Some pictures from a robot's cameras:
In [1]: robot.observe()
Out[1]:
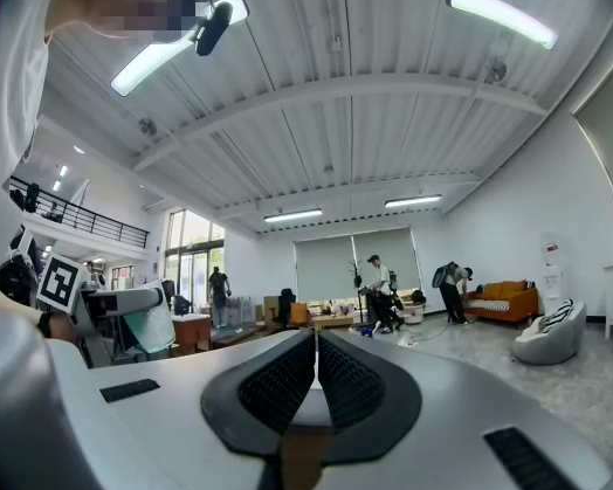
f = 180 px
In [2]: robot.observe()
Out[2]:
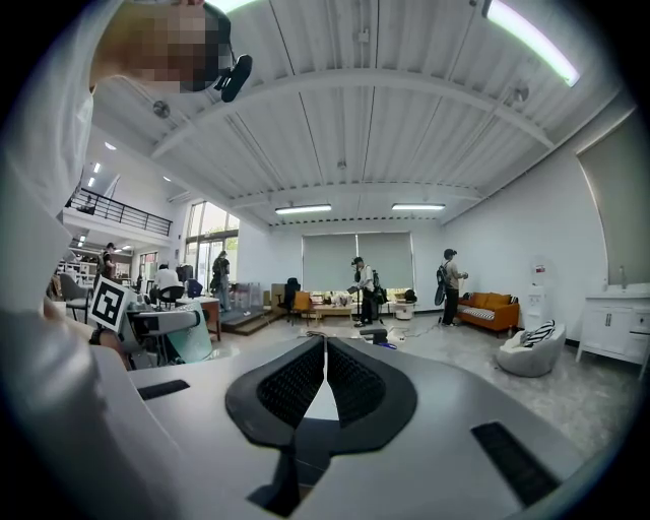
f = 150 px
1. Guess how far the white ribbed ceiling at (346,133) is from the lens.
About 1.59 m
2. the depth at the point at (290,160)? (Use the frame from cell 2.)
About 2.08 m
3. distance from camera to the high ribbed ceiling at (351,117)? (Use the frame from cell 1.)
About 1.71 m
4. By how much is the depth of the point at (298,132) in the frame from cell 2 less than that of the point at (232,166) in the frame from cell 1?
0.86 m
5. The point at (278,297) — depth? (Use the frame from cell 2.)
About 4.45 m
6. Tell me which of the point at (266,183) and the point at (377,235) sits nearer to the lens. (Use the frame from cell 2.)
The point at (266,183)
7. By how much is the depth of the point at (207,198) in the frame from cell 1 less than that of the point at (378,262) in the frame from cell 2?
1.36 m
